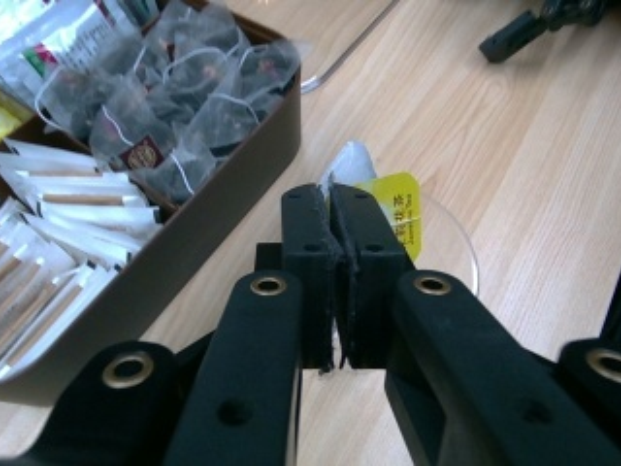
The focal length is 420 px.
- The surface at 220,187 — depth in millimetres? A rough figure will do. Answer in a sentence.
- Seen from the camera, the surface at 220,187 lies at a depth of 222 millimetres.
- Can you measure the surface at 154,20 to the surface at 220,187 in millimetres? A rough figure will do. Answer in a sentence.
- The distance of the surface at 154,20 from the surface at 220,187 is about 144 millimetres.
- Camera distance of the surface at 154,20 in millimetres? A rough figure will do. Answer in a sentence.
- The surface at 154,20 sits 278 millimetres from the camera.
- how far away is the surface at 398,39 from the camera in this shot
[millimetres] A rough figure will do. Answer in a sentence.
- The surface at 398,39 appears at a camera distance of 352 millimetres.
- What's the z-distance of the surface at 66,307 from the camera in millimetres? A rough figure will do. Answer in a sentence.
- The distance between the lens and the surface at 66,307 is 188 millimetres.
- I'm checking: the surface at 200,125 further than 500 millimetres from the camera?
- no
- Quick one: depth of the surface at 41,103 in millimetres? A rough figure will do. Answer in a sentence.
- The surface at 41,103 lies at roughly 229 millimetres from the camera.
- If I'm looking through this camera, how far away is the surface at 249,261 in millimetres? A rough figure will do. Answer in a sentence.
- The surface at 249,261 sits 256 millimetres from the camera.
